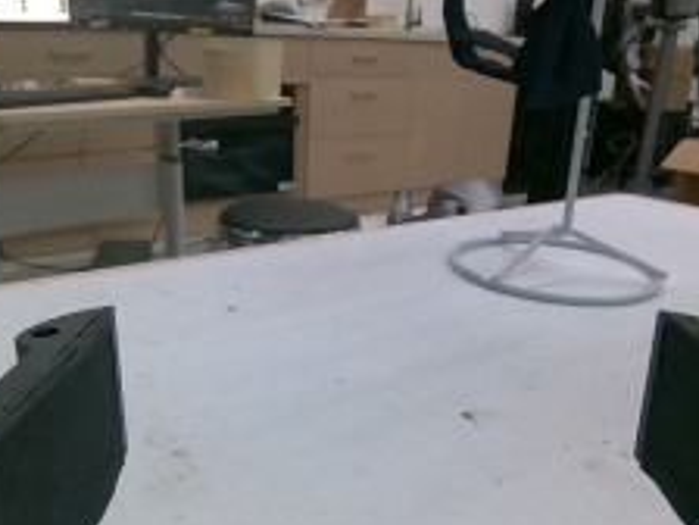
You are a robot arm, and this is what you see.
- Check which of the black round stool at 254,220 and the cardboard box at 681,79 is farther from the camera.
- That's the cardboard box.
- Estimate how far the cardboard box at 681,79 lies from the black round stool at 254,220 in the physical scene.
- Somewhere around 119 inches.
